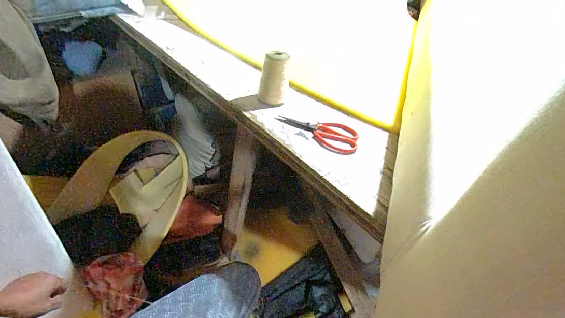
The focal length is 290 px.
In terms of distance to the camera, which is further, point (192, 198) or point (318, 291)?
point (192, 198)

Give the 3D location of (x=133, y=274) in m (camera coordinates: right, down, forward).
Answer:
(-0.490, 0.381, 0.960)

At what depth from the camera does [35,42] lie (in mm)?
883

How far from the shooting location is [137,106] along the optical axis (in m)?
1.315

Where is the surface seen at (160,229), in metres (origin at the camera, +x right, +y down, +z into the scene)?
(-0.450, 0.260, 1.076)

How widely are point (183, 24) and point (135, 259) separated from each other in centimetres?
79.4

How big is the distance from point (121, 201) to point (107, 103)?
48.8 centimetres

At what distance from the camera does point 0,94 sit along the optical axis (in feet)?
2.698

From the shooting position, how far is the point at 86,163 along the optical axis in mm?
1052

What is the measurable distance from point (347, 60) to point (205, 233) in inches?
38.00

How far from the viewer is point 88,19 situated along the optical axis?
3.110 ft

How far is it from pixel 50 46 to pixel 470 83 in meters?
1.746

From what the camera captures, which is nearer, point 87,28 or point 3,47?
point 3,47

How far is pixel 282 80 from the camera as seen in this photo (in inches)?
25.48

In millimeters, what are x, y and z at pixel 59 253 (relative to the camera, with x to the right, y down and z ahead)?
(-644, 272, 839)

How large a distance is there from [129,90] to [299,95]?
2.872 feet

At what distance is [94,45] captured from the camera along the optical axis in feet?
3.523

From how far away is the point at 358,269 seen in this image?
0.991 metres

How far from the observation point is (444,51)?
137.6 cm

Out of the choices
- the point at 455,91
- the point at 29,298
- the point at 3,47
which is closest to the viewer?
the point at 29,298

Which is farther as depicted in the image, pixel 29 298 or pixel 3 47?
pixel 3 47

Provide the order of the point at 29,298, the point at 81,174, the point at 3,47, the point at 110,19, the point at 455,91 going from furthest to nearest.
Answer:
the point at 455,91
the point at 81,174
the point at 110,19
the point at 3,47
the point at 29,298

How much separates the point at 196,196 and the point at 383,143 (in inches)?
30.01
